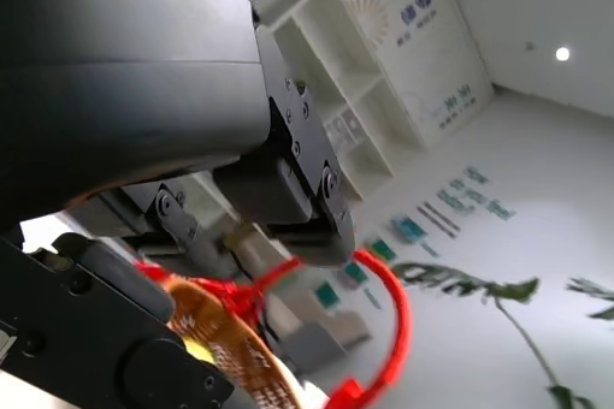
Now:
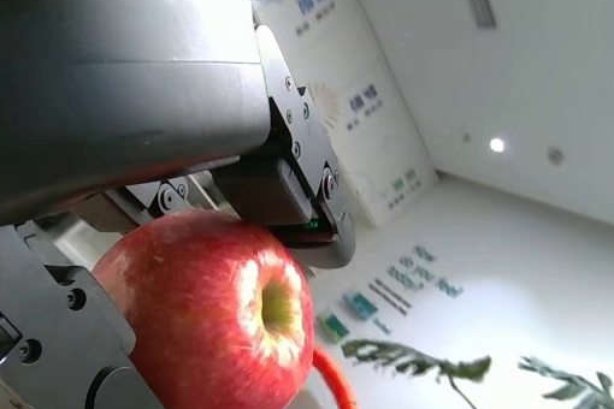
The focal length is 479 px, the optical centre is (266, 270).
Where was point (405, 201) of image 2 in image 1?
[457, 120]
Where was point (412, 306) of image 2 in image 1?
[461, 229]
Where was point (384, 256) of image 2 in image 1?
[434, 179]
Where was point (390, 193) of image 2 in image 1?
[442, 111]
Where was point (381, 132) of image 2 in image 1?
[434, 46]
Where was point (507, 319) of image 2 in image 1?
[560, 241]
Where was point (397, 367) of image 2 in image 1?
[443, 288]
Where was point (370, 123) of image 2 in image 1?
[422, 36]
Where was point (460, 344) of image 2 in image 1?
[509, 267]
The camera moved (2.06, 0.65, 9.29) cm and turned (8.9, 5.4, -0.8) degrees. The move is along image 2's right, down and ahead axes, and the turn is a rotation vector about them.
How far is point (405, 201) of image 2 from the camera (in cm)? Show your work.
In image 1: (457, 120)
Lens distortion: small
Corrected for the turn = (457, 120) rotated by (-8.9, -5.4, 0.8) degrees = (402, 204)
Parallax in x = 402 - 405 = -3 px, too small to triangulate
Depth ≈ 438.9 cm
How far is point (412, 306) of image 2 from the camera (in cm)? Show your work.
In image 1: (461, 229)
Lens distortion: small
Corrected for the turn = (461, 229) rotated by (-8.9, -5.4, 0.8) degrees = (410, 306)
Parallax in x = 410 - 412 = -2 px, too small to triangulate
Depth ≈ 351.0 cm
